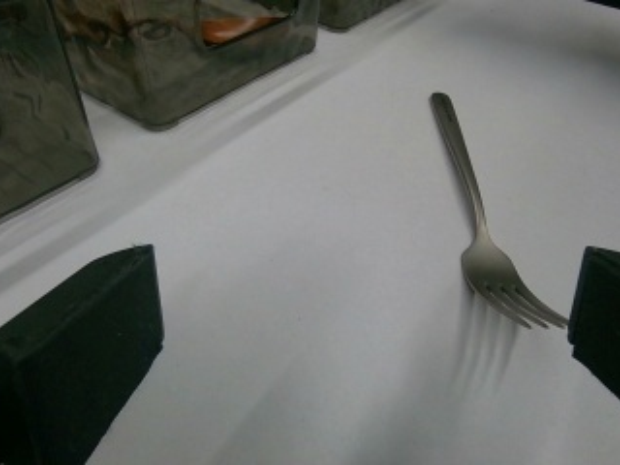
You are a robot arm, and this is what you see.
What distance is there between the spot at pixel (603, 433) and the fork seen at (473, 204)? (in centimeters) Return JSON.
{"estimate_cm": 10.6}
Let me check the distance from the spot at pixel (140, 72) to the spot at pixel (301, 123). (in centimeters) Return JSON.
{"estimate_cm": 8.6}
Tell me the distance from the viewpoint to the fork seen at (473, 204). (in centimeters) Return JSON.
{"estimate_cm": 20.1}
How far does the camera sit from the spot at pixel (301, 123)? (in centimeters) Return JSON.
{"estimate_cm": 23.9}
